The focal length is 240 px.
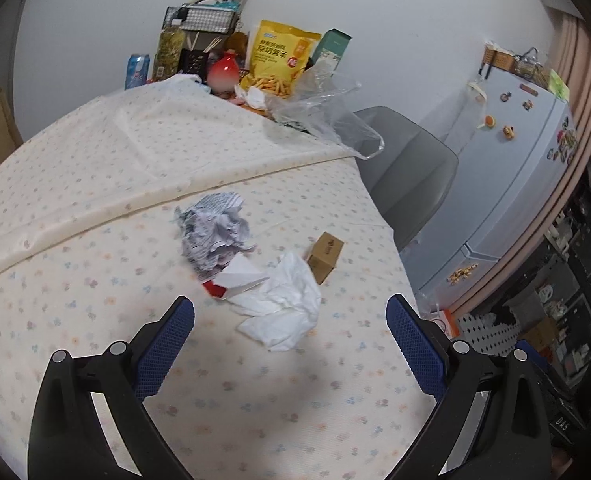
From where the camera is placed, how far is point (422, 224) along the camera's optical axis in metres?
0.616

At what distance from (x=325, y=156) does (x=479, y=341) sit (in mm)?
1904

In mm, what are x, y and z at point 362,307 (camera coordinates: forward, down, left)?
(253, 75, -73)

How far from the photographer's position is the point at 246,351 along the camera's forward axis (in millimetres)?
177

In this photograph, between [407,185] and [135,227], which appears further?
[407,185]

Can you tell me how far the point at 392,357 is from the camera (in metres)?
0.218

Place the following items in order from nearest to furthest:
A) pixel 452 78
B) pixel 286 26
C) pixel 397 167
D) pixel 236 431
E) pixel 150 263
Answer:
pixel 236 431 → pixel 150 263 → pixel 286 26 → pixel 397 167 → pixel 452 78

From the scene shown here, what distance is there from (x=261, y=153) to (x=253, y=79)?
1.426ft

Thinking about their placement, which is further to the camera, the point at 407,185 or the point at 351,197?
the point at 407,185

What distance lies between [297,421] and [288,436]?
0.016m

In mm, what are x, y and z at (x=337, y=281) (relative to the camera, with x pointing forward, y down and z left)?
(266, 47, -47)

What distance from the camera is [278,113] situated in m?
0.399

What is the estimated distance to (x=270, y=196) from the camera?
33.5 centimetres

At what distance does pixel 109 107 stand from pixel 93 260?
1.324 feet

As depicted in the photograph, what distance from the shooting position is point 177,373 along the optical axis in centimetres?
14.2

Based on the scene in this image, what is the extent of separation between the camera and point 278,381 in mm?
167

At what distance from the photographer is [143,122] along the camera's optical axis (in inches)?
13.85

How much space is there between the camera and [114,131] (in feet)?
0.975

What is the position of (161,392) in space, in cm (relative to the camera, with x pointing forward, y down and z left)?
(12.7, 10.9, 9.3)

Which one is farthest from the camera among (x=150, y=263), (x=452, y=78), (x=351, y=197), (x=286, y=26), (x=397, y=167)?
(x=452, y=78)

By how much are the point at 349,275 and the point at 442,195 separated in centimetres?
49.5

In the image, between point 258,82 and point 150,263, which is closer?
point 150,263

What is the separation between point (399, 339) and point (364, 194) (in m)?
0.397
